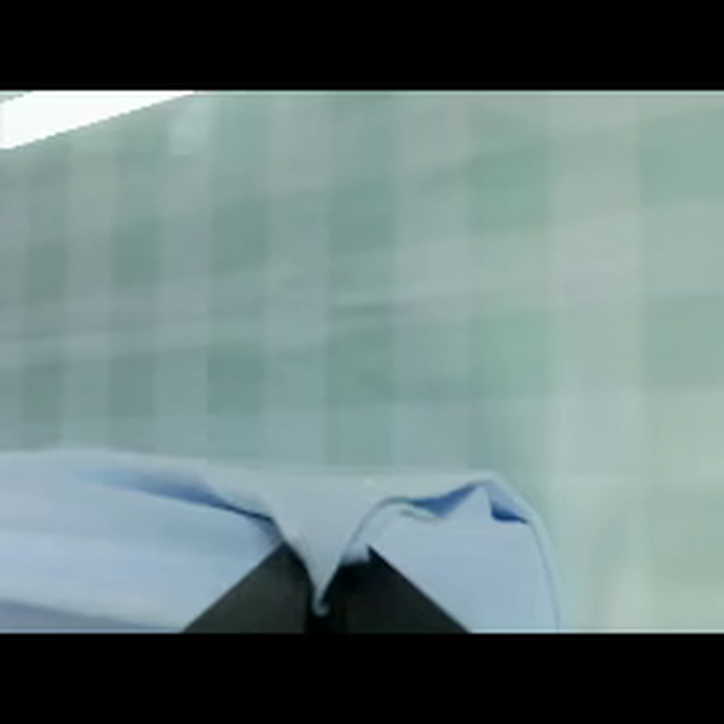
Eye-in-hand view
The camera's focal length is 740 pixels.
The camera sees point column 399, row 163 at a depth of 40 centimetres.
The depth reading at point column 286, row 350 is 42 centimetres.
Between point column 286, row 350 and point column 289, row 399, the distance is 3 centimetres.
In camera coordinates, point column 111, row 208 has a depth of 50 centimetres.
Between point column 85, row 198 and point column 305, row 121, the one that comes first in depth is point column 305, row 121.
